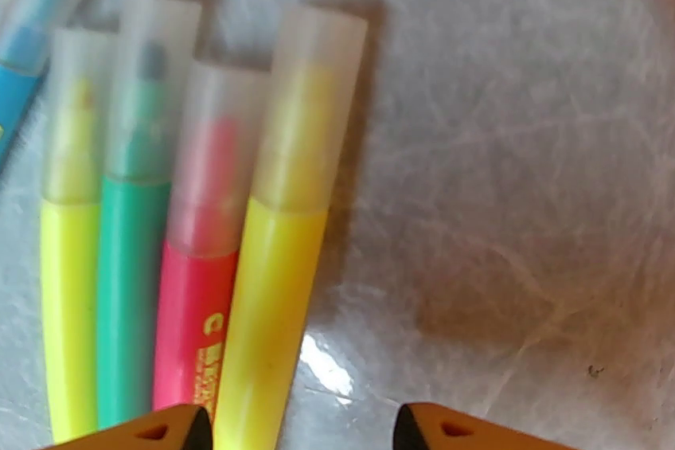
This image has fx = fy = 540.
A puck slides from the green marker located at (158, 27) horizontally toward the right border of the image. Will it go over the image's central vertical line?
yes
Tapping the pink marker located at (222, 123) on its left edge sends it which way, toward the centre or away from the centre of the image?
toward the centre
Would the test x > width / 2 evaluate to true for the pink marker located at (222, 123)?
no
